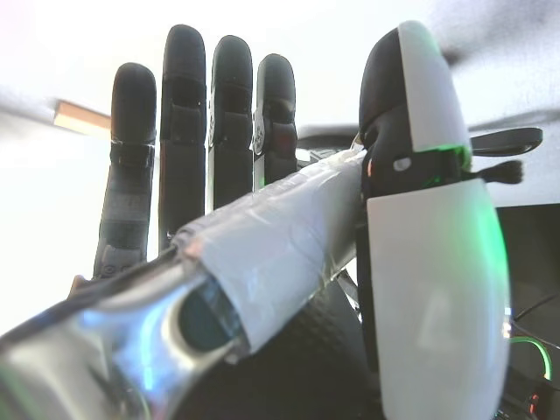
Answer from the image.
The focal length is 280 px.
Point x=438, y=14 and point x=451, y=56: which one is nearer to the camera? Point x=438, y=14.
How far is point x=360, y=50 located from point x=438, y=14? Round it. 5cm.
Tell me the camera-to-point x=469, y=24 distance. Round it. 15cm.
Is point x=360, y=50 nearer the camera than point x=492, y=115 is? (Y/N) Y.
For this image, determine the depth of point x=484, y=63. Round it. 18cm.
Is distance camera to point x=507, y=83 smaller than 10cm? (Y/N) N.
